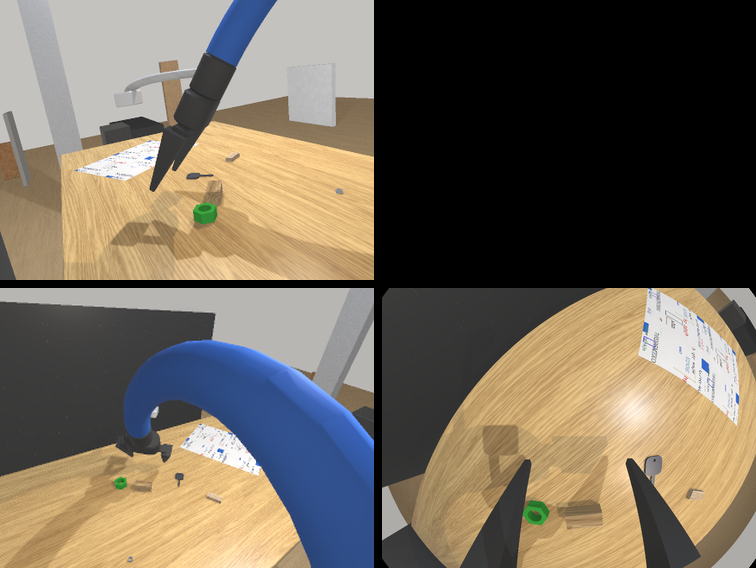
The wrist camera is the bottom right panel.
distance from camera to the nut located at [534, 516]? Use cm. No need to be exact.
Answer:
About 17 cm.
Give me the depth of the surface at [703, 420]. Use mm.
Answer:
Maybe 162 mm.
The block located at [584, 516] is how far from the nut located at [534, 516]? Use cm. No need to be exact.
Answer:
Around 7 cm, point to point.
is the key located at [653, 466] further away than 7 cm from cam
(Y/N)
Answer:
Y
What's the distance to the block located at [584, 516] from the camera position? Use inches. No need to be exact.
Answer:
6 in from the camera.
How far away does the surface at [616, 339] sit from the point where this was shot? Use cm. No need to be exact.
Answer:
Roughly 17 cm from the viewpoint.
